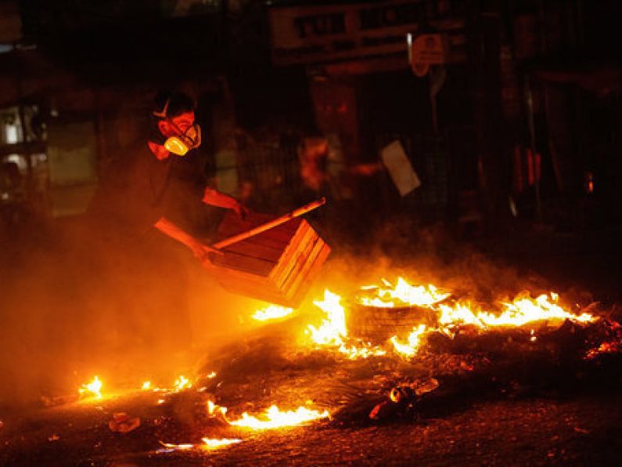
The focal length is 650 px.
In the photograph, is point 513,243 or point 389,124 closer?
point 513,243

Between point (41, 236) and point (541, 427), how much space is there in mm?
8932

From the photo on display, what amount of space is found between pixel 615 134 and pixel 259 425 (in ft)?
40.3

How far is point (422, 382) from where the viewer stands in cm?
614

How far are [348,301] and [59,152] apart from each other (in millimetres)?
10854

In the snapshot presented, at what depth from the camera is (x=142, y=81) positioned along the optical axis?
1464 centimetres

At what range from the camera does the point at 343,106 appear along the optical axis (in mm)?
15570

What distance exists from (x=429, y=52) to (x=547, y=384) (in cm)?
883

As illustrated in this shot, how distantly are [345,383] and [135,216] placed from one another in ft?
10.5

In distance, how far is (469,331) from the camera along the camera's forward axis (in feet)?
23.6

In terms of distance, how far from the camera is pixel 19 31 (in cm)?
1620

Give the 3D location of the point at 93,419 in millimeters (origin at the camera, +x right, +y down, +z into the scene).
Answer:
(-2168, 1852, 6434)

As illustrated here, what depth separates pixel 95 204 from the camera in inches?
311

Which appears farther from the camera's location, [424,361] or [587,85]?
[587,85]

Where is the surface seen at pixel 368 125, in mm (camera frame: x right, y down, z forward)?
(1412, -2661, 15961)

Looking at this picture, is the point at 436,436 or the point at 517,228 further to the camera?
the point at 517,228

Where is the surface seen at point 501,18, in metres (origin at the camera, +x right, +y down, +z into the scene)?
(4.49, -5.07, 15.25)

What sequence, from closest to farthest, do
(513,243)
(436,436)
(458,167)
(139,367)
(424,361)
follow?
1. (436,436)
2. (424,361)
3. (139,367)
4. (513,243)
5. (458,167)

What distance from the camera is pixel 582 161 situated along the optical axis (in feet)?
48.5

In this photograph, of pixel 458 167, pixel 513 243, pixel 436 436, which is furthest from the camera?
pixel 458 167

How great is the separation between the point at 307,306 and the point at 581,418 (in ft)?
13.4

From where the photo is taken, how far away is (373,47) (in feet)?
46.1

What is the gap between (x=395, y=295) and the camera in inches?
326
